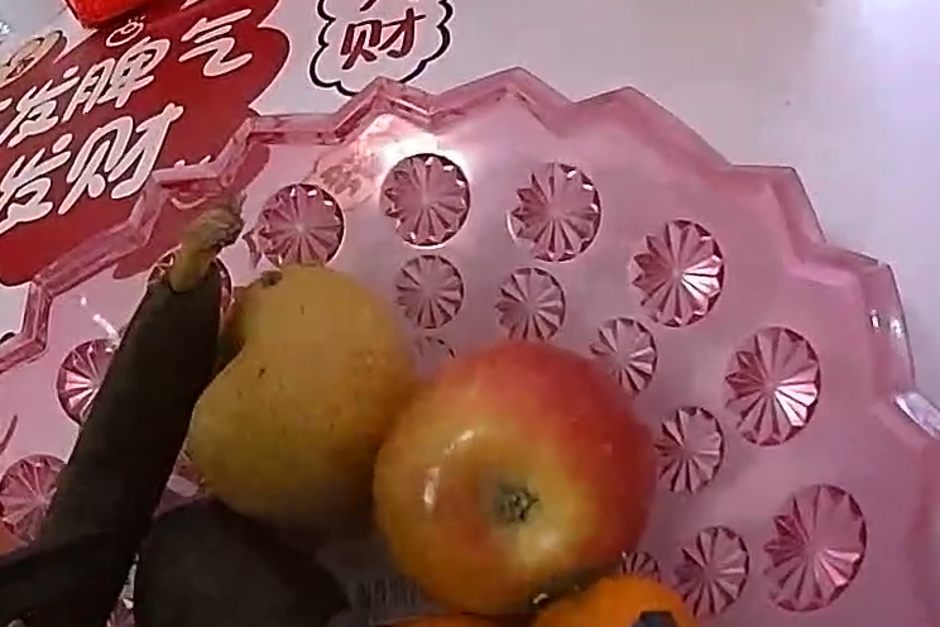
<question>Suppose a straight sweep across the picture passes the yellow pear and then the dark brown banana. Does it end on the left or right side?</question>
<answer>Left.</answer>
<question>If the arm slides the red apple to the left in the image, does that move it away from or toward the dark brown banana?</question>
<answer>Toward.</answer>
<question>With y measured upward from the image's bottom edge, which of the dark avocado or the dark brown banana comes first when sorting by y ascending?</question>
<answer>The dark avocado.</answer>
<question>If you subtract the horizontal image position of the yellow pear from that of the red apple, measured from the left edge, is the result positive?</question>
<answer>Yes.</answer>
